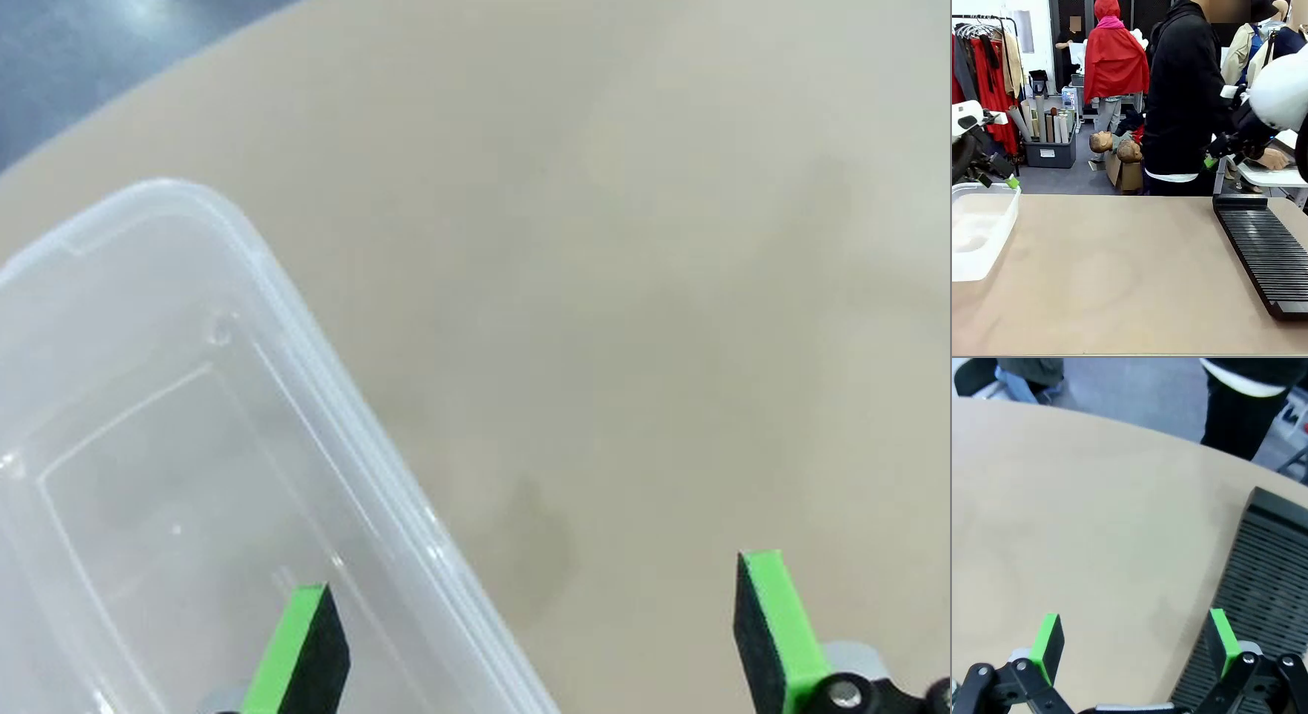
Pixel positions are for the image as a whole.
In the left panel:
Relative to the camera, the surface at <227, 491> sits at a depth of 32.6 centimeters.
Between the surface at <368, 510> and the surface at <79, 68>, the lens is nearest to the surface at <368, 510>.
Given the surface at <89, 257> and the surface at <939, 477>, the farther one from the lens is the surface at <939, 477>.
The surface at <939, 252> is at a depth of 39.5 centimeters.
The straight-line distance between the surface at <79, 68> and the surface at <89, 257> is 144.5 centimeters.
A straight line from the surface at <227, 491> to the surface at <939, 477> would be 40.2 centimeters long.
